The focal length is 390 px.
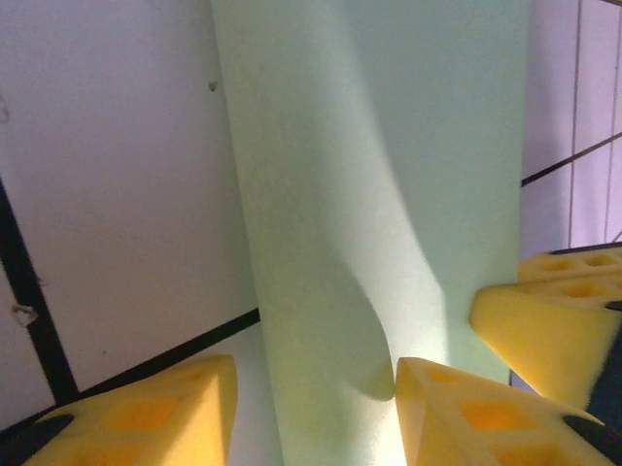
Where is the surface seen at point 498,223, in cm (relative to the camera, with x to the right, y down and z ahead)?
(6.1, -0.4, 12.3)

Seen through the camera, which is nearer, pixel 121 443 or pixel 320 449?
pixel 121 443

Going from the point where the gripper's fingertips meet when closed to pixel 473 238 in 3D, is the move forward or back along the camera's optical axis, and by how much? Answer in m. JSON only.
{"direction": "forward", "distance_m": 0.026}

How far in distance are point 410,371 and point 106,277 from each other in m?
0.065

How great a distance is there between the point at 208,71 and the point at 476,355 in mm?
124

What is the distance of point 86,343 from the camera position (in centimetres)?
7.5

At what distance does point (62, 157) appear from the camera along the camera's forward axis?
6.9cm

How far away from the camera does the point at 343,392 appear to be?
0.104 meters

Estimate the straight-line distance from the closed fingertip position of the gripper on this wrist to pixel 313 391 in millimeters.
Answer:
12

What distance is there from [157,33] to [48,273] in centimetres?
5.1

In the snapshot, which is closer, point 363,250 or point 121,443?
point 121,443

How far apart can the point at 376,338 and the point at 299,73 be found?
70 millimetres

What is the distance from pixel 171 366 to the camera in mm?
87

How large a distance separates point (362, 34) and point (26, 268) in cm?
8.4

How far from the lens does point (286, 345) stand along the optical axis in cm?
10.1

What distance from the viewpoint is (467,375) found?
0.079m

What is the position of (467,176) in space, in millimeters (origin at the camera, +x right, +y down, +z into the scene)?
(47, -18, 114)

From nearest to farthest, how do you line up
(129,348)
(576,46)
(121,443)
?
(121,443) → (129,348) → (576,46)

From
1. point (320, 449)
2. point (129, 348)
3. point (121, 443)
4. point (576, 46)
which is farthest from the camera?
point (576, 46)

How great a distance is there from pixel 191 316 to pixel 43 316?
2.9 centimetres

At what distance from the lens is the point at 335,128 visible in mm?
90

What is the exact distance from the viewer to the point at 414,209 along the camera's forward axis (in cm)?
10.6

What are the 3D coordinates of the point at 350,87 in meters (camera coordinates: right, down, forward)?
(0.010, -0.034, 0.089)

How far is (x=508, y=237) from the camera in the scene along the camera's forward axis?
126 millimetres

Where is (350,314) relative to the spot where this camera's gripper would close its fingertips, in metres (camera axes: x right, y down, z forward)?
(0.009, -0.014, 0.006)

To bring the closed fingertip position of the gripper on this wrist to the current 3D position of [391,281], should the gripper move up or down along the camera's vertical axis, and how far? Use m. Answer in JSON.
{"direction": "up", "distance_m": 0.022}
